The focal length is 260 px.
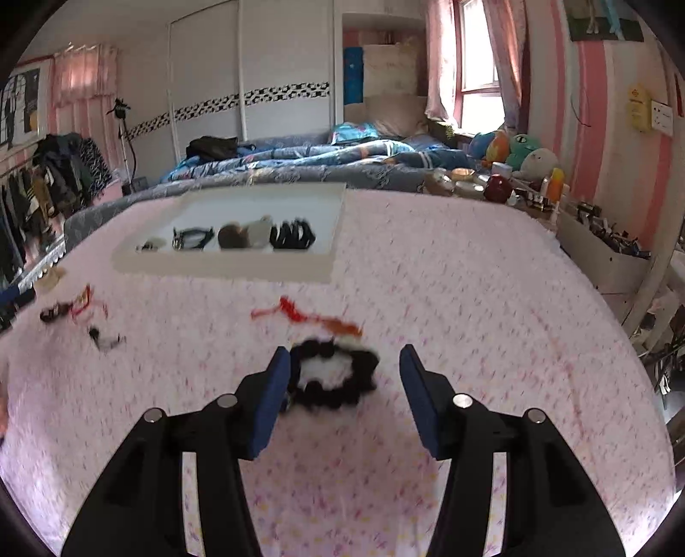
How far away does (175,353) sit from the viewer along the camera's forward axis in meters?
0.187

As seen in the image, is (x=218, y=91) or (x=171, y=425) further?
(x=218, y=91)

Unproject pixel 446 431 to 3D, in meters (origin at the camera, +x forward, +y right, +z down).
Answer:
(0.066, 0.031, 0.045)

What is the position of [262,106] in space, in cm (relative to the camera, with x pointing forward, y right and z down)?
(221.6, -85.0, -182.5)

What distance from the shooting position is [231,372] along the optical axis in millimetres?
179

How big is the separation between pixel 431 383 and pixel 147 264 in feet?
1.138

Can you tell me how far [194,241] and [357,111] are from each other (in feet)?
8.641

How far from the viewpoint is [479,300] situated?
0.800 feet

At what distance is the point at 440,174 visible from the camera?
591 mm

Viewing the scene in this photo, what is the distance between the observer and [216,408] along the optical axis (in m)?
0.068

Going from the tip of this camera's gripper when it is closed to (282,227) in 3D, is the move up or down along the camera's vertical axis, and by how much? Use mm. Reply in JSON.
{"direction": "up", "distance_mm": 95}

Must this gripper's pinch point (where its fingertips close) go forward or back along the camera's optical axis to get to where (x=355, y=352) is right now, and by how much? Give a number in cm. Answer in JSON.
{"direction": "forward", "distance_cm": 5.5}

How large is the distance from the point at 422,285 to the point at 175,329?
0.249 meters

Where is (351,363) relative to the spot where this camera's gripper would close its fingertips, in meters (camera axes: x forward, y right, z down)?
(0.059, 0.004, 0.023)

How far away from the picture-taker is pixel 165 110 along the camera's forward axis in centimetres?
211.1

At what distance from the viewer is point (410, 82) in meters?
2.053

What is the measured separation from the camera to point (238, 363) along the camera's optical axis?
0.186 meters

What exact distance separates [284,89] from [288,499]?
2.945 m

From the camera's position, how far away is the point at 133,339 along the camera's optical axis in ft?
0.638

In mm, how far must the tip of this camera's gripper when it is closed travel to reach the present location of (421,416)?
55

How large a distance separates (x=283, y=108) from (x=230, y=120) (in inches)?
24.76

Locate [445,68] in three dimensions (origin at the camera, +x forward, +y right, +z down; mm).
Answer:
(1449, 795, -1673)

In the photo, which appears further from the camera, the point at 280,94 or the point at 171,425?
the point at 280,94

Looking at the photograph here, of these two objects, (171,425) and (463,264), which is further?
(463,264)

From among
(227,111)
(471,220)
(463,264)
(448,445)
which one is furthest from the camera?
(227,111)

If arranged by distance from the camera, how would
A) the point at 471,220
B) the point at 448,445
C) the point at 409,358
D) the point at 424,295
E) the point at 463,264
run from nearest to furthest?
1. the point at 448,445
2. the point at 409,358
3. the point at 424,295
4. the point at 463,264
5. the point at 471,220

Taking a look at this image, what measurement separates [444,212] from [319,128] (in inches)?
96.70
